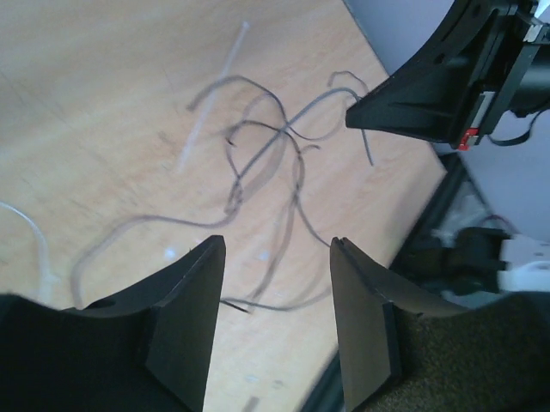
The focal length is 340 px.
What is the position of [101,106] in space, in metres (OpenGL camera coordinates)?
(-0.181, 0.105, -0.348)

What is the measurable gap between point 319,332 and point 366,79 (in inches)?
17.19

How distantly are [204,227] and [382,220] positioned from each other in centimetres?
31.1

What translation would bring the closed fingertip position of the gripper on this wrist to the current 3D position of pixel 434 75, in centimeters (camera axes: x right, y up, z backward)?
(12.0, 11.3, -9.0)

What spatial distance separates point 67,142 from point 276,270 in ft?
0.884

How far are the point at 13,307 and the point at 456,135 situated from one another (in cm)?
28.3

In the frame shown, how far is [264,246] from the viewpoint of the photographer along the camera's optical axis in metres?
0.424

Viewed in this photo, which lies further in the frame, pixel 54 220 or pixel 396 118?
pixel 54 220

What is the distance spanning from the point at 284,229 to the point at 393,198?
0.240 m

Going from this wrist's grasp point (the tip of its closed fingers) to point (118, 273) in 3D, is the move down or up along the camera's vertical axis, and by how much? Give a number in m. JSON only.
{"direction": "down", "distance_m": 0.047}

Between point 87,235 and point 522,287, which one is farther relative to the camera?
point 522,287

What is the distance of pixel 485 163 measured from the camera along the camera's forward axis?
71.3 cm

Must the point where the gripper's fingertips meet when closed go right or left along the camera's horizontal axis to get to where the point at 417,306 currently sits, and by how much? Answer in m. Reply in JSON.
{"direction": "right", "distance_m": 0.036}

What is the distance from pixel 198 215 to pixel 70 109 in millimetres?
166

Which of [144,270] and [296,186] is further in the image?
[296,186]

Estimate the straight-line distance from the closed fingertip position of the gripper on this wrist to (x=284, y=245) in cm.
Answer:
29.3

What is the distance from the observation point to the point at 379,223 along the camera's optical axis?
551 millimetres

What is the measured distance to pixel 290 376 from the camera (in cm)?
41.1

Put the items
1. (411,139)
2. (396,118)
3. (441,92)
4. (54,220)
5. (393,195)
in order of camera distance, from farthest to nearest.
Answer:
1. (411,139)
2. (393,195)
3. (54,220)
4. (396,118)
5. (441,92)

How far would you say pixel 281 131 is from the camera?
0.472m

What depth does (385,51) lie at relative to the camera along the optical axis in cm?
68.8

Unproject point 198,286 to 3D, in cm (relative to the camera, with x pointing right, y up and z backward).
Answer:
(-2.3, -2.4, -10.0)

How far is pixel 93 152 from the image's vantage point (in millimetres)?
335

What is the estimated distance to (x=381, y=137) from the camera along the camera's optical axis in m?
0.592

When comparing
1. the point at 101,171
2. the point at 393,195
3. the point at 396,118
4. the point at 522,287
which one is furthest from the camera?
the point at 393,195

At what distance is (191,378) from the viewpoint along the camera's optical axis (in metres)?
0.093

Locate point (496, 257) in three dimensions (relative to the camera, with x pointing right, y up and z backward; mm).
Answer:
(290, -67, -438)
